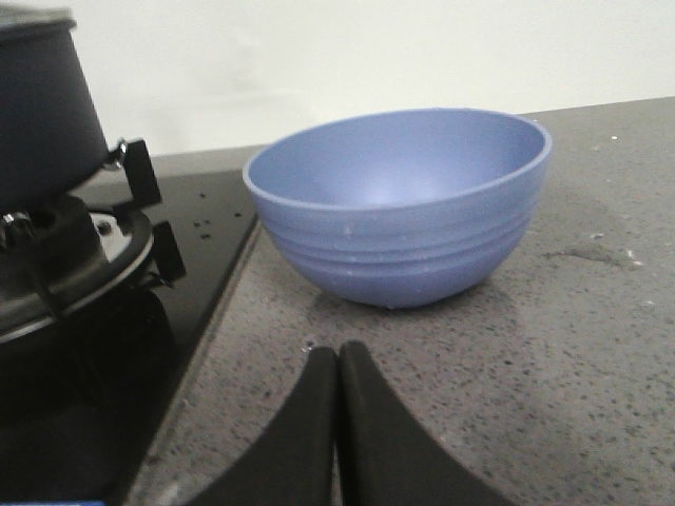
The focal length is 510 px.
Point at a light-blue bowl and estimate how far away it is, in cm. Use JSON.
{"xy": [394, 210], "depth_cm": 19.4}
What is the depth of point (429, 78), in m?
0.551
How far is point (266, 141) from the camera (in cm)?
58.8
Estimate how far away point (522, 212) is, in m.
0.217
